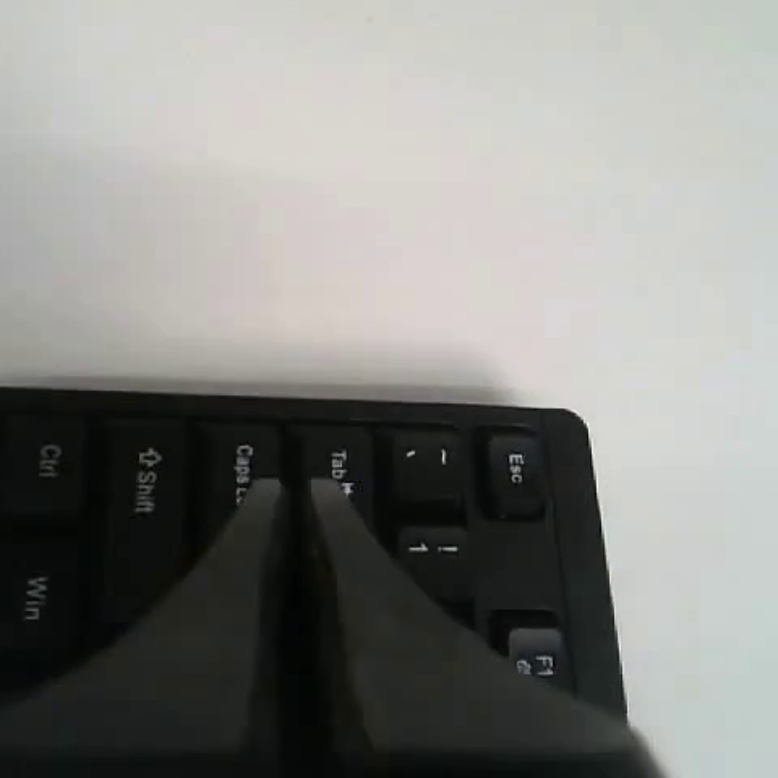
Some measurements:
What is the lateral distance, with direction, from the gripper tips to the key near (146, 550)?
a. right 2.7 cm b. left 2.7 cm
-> b
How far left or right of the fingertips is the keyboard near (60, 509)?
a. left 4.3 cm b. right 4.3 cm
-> a
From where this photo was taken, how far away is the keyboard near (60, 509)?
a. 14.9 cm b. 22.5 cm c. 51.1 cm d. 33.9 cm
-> a
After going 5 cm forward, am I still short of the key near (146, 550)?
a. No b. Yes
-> a
